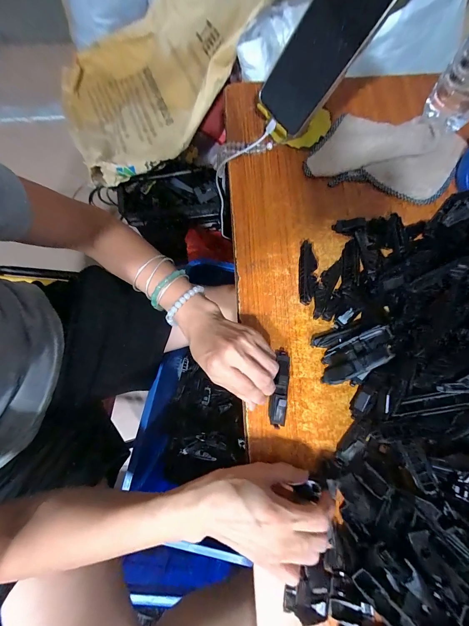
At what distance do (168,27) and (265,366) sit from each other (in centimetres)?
100.9

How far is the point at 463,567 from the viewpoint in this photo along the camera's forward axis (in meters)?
0.23

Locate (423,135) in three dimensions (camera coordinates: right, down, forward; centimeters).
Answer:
(25.0, -23.5, 36.3)

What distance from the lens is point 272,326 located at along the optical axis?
1.094 ft

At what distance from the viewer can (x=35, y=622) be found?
29.5 cm

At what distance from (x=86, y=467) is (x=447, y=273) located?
556 millimetres

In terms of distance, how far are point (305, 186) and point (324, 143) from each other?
0.250 ft

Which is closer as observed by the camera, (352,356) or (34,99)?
(352,356)

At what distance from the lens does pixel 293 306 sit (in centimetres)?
34.0

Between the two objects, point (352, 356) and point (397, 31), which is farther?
point (397, 31)

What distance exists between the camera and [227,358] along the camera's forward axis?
267 mm

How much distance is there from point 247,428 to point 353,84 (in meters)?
0.53

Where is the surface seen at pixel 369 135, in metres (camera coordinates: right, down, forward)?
(0.185, -0.243, 0.376)

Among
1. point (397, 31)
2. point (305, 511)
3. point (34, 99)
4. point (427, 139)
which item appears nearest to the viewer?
point (305, 511)

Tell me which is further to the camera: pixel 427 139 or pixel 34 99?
pixel 34 99

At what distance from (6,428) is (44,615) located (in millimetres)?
206

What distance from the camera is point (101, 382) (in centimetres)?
48.0

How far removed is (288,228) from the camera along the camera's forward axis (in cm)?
36.5

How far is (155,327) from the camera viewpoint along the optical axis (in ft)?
1.73

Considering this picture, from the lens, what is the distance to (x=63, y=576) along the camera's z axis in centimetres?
33.1

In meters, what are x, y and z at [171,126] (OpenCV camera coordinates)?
(-0.157, -0.469, 0.689)

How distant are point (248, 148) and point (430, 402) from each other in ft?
1.26

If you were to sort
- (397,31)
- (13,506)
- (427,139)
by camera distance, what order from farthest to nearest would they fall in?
(397,31) → (427,139) → (13,506)
